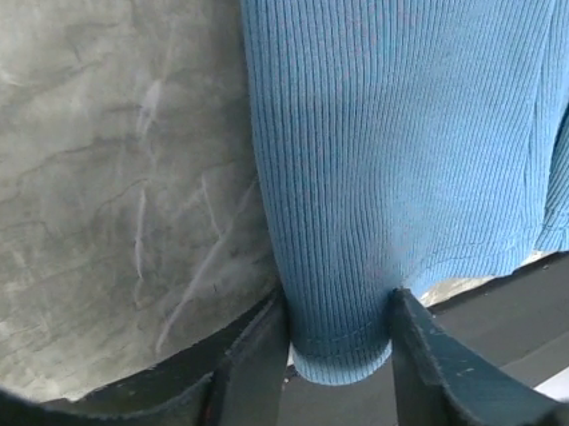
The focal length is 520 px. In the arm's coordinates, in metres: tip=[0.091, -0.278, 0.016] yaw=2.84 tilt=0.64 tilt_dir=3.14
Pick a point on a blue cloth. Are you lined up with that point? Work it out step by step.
Blue cloth: at (481, 82)
Spot straight below the gripper: (337, 297)
Offset right in the picture: about 0.046 m
Offset up in the picture: about 0.053 m
Picture right, in the arm's axes = (cos(yaw), sin(yaw)) = (cos(2.84), sin(2.84)) = (-0.955, 0.297)
Picture up, in the arm's axes = (-sin(yaw), cos(yaw)) = (-0.297, -0.955)
Move = offset right * picture right + offset up * picture up = 0.046 * (-0.955, 0.297) + 0.053 * (-0.297, -0.955) = (-0.060, -0.037) m
Target = tip + move = (0.091, -0.278) + (-0.060, -0.037) = (0.031, -0.315) m
Distance to move = sqrt((-0.060)^2 + (-0.037)^2) = 0.070 m
Lined up (within 0.02 m)? 0.070 >= 0.02, so no
